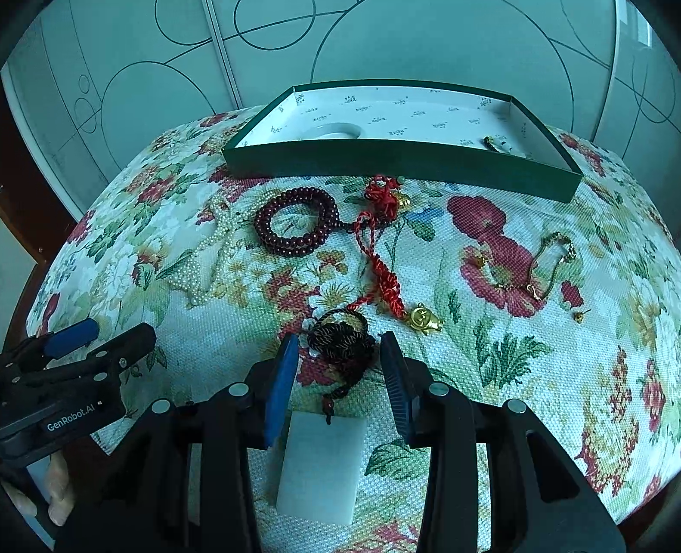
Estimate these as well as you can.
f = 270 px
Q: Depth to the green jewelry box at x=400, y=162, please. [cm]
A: Approximately 19.1 cm.
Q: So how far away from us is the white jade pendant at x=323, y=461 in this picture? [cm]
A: The depth is 9.8 cm.
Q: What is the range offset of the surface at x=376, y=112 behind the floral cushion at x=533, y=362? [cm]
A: The surface at x=376, y=112 is 18.4 cm farther back.
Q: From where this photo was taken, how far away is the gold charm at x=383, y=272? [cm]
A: I'd estimate 14.6 cm.
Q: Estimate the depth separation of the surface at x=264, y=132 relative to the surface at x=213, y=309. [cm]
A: Just about 12.1 cm.
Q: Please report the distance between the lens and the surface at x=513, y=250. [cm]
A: Approximately 15.2 cm.
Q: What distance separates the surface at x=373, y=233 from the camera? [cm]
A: About 16.6 cm from the camera.
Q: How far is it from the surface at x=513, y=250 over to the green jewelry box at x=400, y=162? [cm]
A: Around 10.8 cm, point to point.
